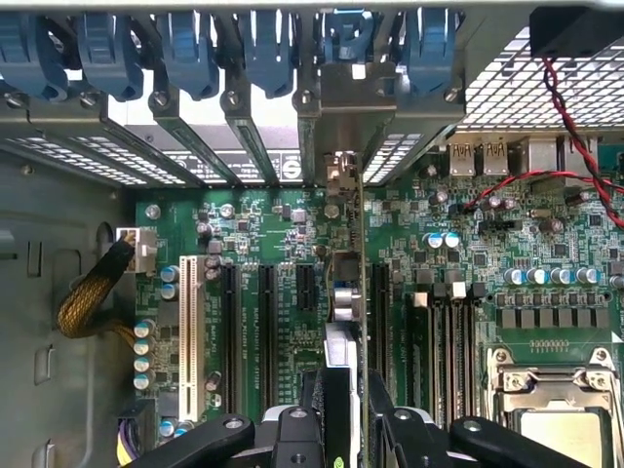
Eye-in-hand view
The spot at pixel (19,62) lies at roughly 9.3cm from the camera.
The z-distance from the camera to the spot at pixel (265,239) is 21.7cm.
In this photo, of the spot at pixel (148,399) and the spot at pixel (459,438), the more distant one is the spot at pixel (148,399).
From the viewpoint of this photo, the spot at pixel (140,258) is 19.6cm away.
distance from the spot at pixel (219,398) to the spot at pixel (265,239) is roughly 9.1cm
